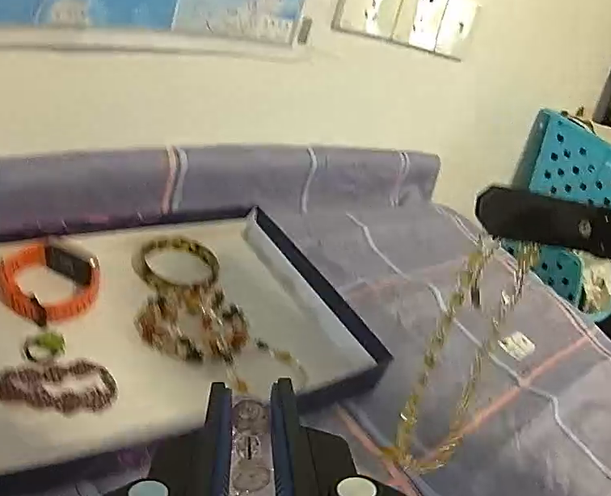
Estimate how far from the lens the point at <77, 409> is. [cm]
approximately 24.0 cm

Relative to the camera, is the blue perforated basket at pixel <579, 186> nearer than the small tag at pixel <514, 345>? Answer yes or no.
no

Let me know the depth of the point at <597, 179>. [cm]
approximately 81.4 cm

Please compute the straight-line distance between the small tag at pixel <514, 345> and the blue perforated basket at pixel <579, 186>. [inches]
approximately 22.6 in

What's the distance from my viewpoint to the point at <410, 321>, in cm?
approximately 40.8 cm

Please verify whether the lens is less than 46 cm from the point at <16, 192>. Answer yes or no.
yes

